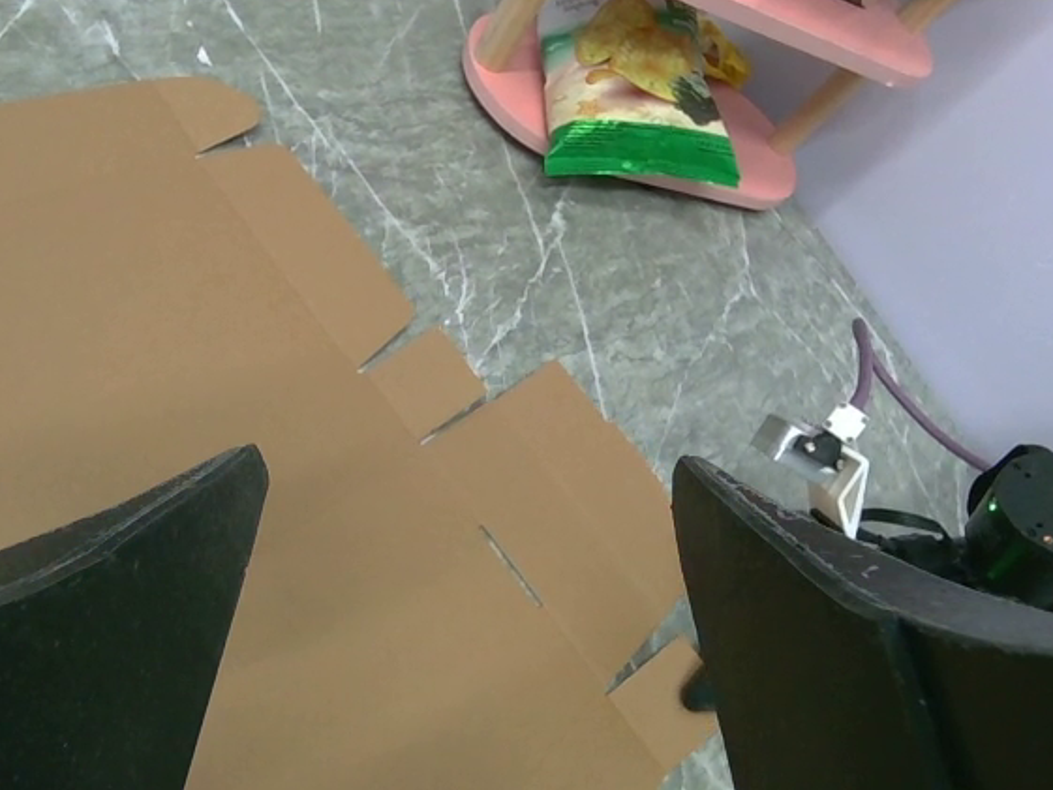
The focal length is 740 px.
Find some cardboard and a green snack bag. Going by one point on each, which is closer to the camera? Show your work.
Cardboard: at (126, 306), depth ≈ 40.9 cm
Green snack bag: at (631, 109), depth ≈ 58.2 cm
Depths: 40.9 < 58.2
Closer to the camera: cardboard
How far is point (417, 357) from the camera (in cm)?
48.3
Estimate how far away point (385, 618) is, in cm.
39.3
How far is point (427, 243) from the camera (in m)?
0.535
